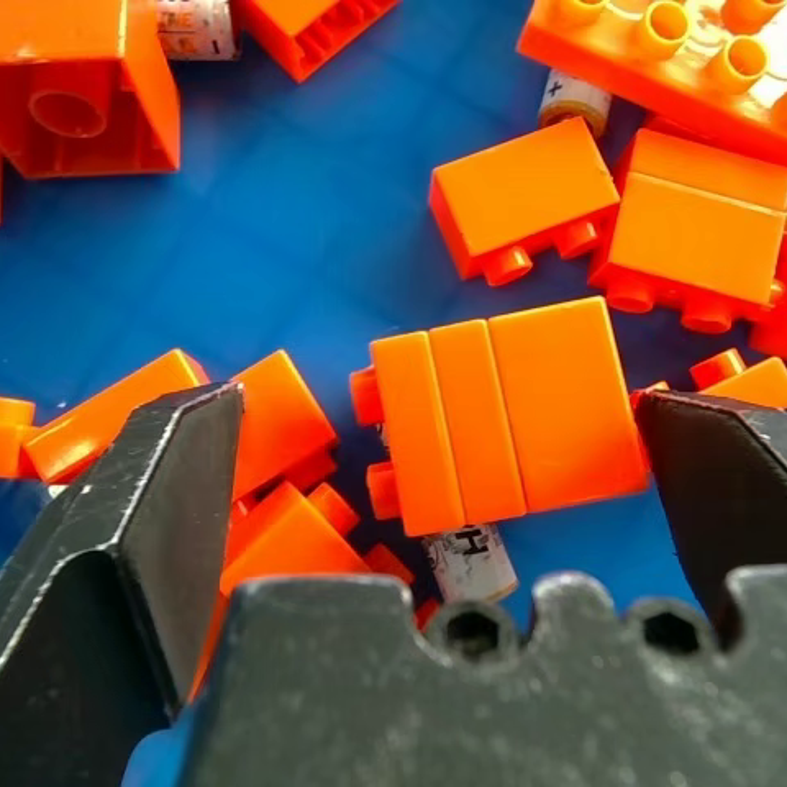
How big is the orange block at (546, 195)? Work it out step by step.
Actual size ≈ 3.3 cm
Edge pixels: (443, 235), (607, 172)
Size in pixels = √((607 − 443)² + (235 − 172)²) = 176 px
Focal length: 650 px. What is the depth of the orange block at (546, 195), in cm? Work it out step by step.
Depth = focal length × actual size ÷ size in pixels = 650 × 3.3 ÷ 176 = 12.2 cm
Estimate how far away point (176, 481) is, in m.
0.072
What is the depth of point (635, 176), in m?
0.120
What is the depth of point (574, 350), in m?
0.101
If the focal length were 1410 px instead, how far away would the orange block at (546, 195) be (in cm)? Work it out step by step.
Depth = focal length × actual size ÷ size in pixels = 1410 × 3.3 ÷ 176 = 26.4 cm
